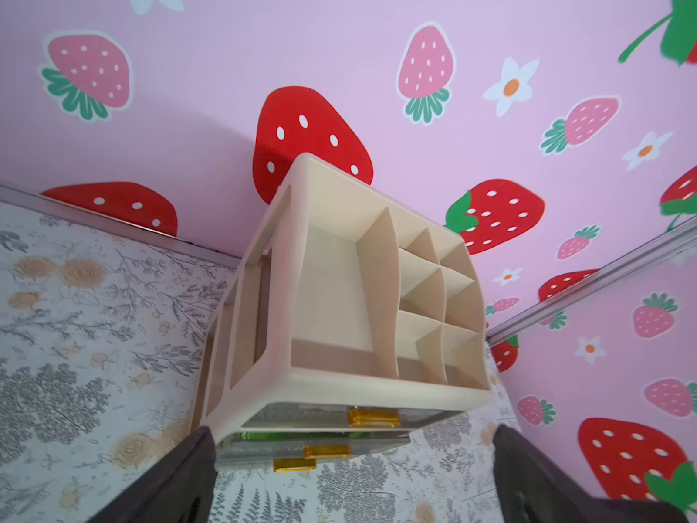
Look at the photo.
To line the gripper up with the floral-print table sheet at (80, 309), it needs to move 31 cm left.
For the fingertips to be even with the floral-print table sheet, the arm must advance 21 cm.
